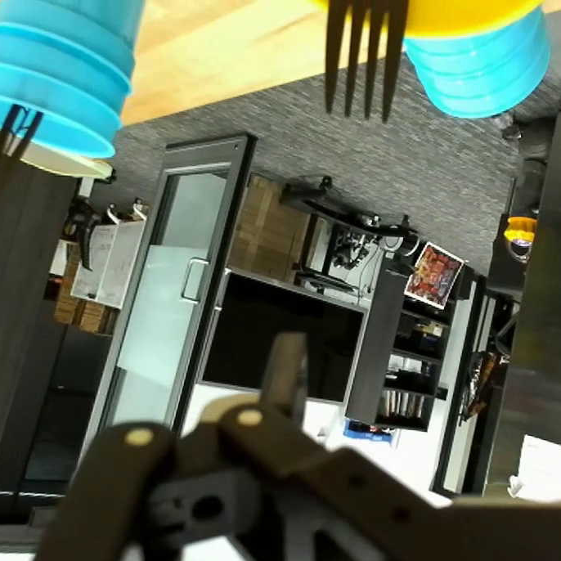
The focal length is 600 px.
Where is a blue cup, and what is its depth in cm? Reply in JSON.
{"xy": [480, 70], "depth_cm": 31.5}
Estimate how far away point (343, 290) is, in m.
4.42
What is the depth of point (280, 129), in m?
3.38
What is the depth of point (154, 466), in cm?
9.8
